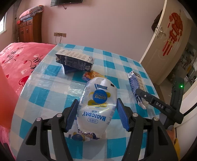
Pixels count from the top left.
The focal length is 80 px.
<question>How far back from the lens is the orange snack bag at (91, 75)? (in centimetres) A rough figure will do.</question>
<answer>25 cm from the camera.</answer>
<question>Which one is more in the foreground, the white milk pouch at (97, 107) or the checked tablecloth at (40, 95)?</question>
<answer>The white milk pouch.</answer>
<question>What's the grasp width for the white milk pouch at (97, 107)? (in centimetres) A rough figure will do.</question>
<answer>It measures about 6 cm.</answer>
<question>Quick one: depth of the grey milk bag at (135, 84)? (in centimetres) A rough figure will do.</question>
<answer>The camera is 23 cm from the grey milk bag at (135, 84).</answer>
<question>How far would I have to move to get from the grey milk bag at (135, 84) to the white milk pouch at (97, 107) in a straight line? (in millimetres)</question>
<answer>About 182 mm apart.</answer>
